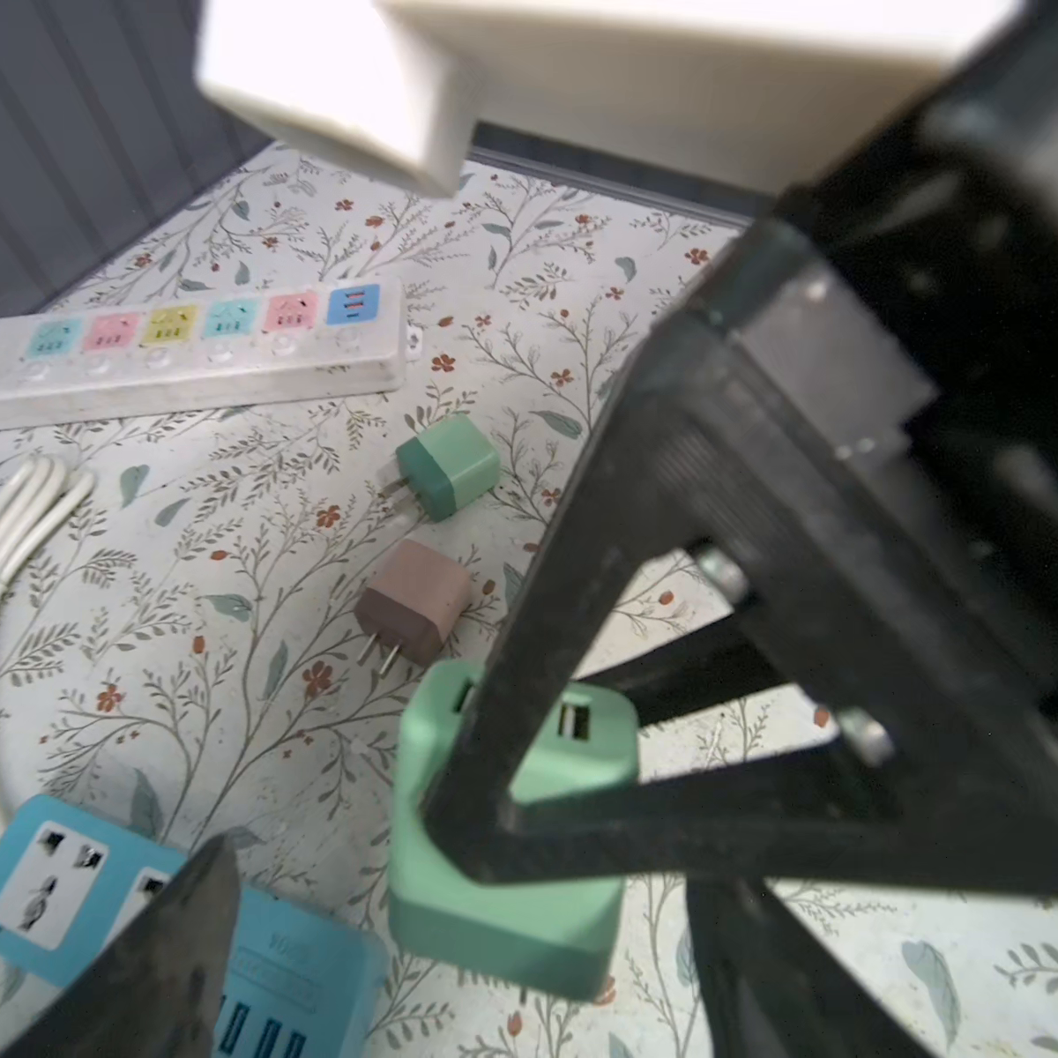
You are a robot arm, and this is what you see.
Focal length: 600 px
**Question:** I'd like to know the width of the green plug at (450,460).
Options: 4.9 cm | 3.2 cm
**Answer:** 4.9 cm

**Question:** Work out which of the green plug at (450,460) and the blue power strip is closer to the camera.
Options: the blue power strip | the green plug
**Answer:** the blue power strip

